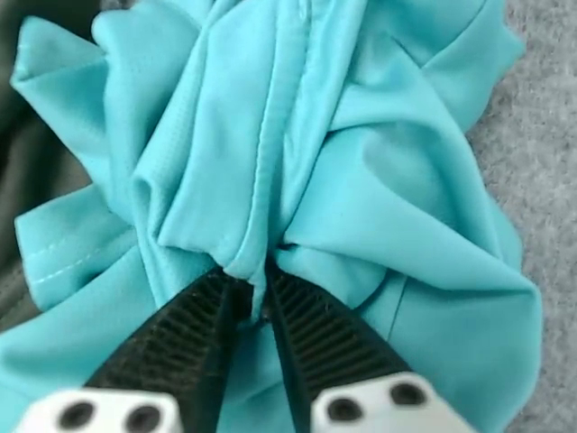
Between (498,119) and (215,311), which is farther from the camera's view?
(498,119)

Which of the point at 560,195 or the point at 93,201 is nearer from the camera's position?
the point at 93,201

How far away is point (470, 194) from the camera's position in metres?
0.118

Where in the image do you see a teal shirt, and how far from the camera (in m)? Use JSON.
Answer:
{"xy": [361, 180], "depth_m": 0.111}

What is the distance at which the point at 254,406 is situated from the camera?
0.128 meters

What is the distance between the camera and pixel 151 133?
0.116 m

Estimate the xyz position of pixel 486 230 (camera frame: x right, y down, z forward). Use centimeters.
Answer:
(5.9, 0.6, 12.0)

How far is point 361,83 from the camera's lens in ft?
0.384

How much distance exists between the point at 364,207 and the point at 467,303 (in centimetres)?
4.4

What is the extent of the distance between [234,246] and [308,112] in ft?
0.141

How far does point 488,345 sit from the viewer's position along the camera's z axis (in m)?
0.119

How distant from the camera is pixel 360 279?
122mm

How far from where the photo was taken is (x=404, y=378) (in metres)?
0.080

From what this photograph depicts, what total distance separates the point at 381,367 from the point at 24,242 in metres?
0.100

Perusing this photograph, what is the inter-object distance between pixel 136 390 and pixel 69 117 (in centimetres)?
7.6

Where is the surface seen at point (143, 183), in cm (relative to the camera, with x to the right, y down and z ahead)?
(-3.9, -0.8, 11.4)

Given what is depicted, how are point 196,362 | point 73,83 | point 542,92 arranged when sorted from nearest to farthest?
point 196,362
point 73,83
point 542,92

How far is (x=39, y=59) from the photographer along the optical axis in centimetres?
11.1
